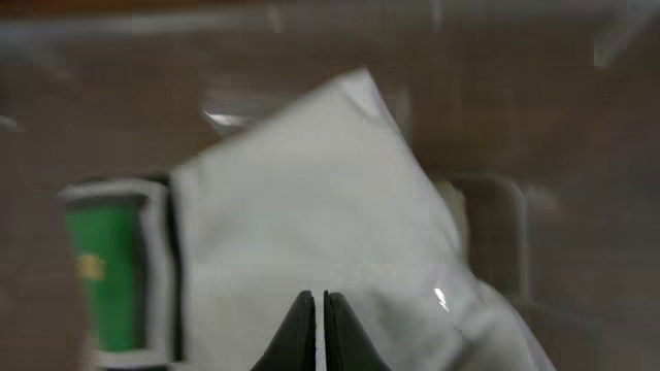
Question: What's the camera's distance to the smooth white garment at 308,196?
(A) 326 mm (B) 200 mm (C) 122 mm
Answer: (C) 122 mm

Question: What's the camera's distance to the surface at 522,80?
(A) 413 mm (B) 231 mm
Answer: (B) 231 mm

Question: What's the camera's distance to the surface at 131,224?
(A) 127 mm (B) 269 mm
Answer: (A) 127 mm

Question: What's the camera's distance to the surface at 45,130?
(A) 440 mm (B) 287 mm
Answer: (B) 287 mm

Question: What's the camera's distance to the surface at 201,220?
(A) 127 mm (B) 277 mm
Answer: (A) 127 mm

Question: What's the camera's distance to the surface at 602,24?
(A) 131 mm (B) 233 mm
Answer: (B) 233 mm

